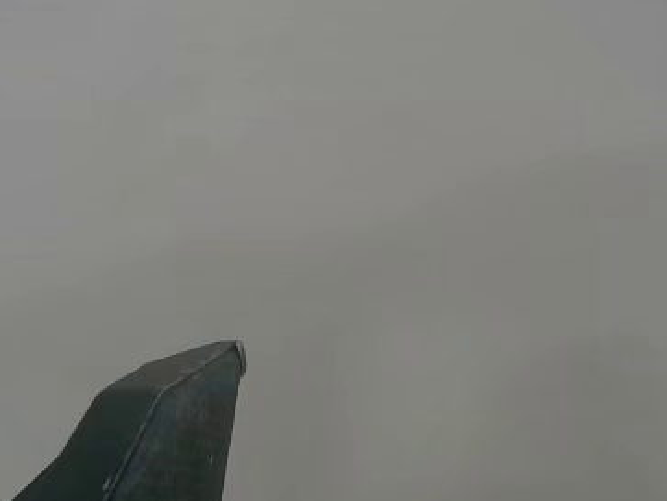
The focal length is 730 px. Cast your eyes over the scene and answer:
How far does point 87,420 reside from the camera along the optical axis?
0.231 ft

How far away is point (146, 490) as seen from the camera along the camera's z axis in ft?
0.221

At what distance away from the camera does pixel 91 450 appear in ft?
0.217

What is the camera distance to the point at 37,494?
62 mm

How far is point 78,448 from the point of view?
0.067 metres

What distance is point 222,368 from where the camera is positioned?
94 millimetres
